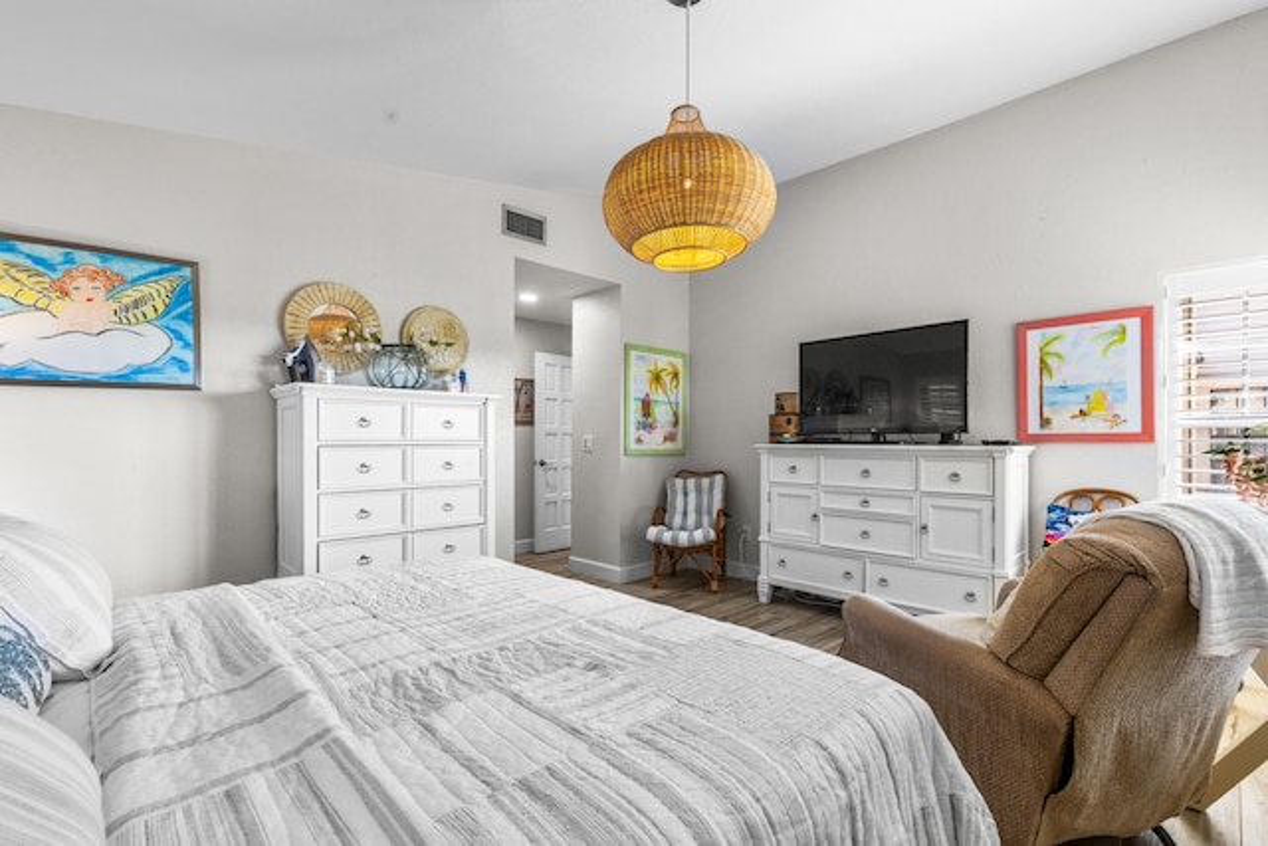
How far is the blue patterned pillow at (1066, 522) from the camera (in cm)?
306.1
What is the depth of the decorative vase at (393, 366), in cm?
303.7
